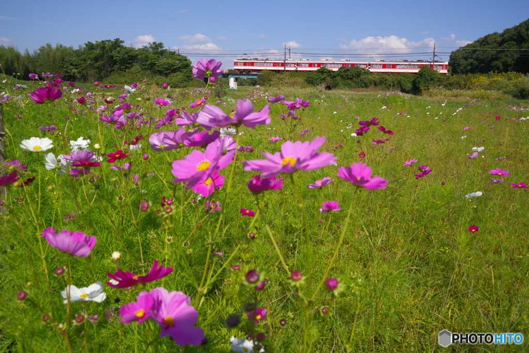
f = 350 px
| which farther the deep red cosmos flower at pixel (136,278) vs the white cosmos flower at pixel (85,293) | the white cosmos flower |
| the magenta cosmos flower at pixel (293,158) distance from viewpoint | 379 mm |
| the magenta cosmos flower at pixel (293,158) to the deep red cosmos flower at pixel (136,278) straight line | 215 mm |
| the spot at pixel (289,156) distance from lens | 387 mm |
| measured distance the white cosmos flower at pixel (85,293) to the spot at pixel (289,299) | 370 mm |
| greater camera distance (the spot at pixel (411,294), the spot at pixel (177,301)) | the spot at pixel (411,294) |
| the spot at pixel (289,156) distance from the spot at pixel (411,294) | 496 mm |
